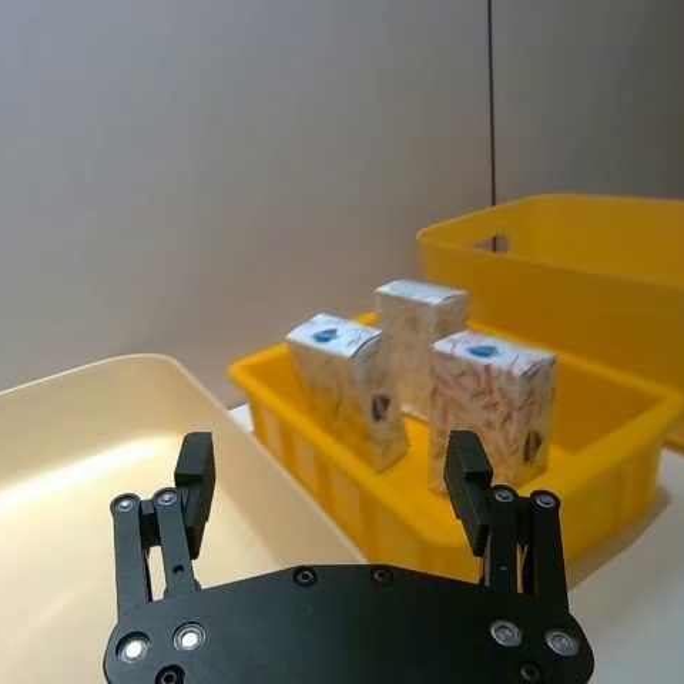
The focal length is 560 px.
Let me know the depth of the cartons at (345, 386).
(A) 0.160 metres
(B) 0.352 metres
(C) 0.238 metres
(B) 0.352 metres

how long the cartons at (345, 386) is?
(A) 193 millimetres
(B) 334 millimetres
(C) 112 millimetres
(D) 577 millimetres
(C) 112 millimetres

